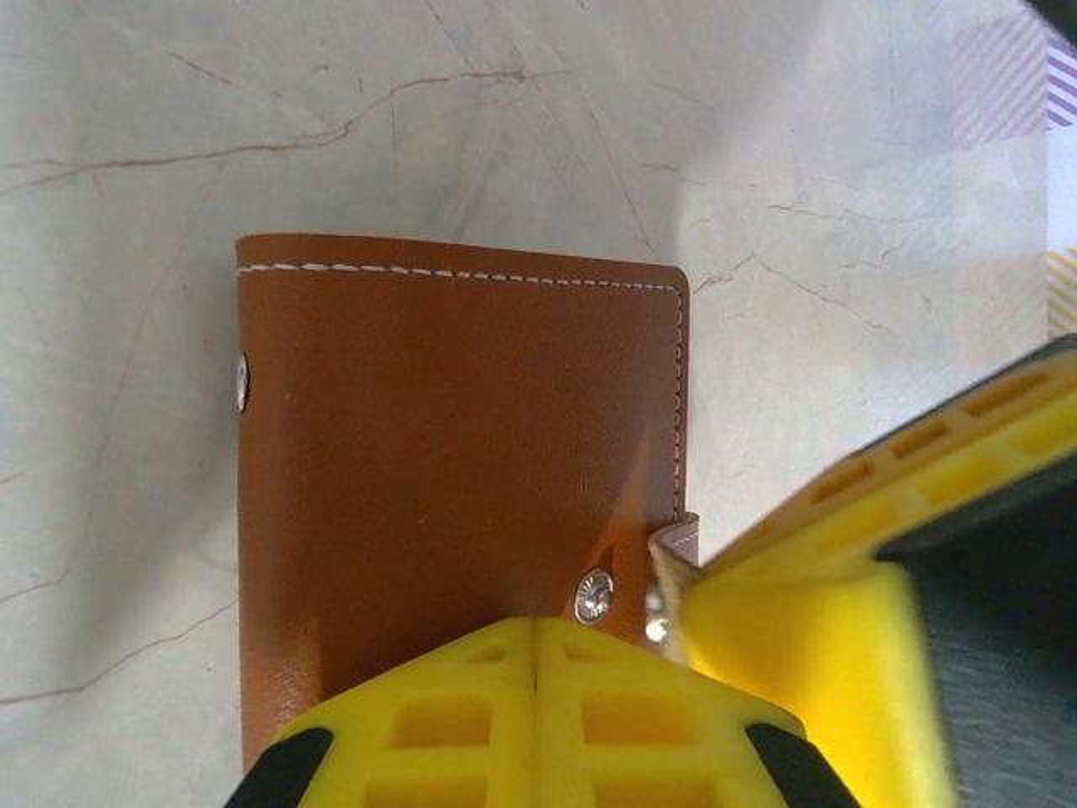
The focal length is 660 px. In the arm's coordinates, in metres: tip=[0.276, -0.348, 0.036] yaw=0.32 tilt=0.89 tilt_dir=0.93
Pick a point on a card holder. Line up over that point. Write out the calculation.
Card holder: at (455, 438)
Going straight down, the gripper lands at: (456, 628)
Offset right in the image ~ -0.014 m
Offset up in the image ~ 0.031 m
Image right, in the arm's axes = (cos(yaw), sin(yaw)) = (cos(0.32), sin(0.32)) = (0.949, 0.315)
Image up, in the arm's axes = (-sin(yaw), cos(yaw)) = (-0.315, 0.949)
Move = offset right * image right + offset up * image up = -0.014 * (0.949, 0.315) + 0.031 * (-0.315, 0.949) = (-0.023, 0.025) m
Goal = tip + move = (0.276, -0.348) + (-0.023, 0.025) = (0.253, -0.323) m
Length of the move = sqrt((-0.023)**2 + 0.025**2) = 0.034 m
Already lined up (within 0.02 m)? 0.034 >= 0.02, so no
